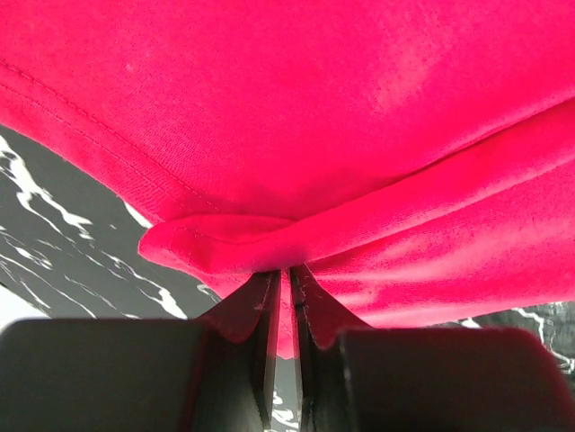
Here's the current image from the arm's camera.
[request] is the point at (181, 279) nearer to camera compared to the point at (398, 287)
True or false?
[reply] false
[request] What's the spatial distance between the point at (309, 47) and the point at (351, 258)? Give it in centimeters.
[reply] about 7.3 cm
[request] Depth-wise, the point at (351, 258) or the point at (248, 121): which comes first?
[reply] the point at (248, 121)
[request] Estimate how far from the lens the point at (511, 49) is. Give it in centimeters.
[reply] about 8.4 cm
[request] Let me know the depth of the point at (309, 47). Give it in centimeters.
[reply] about 9.0 cm
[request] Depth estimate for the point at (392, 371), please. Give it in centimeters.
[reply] about 3.4 cm
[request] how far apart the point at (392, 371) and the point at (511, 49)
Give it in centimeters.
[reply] about 8.7 cm
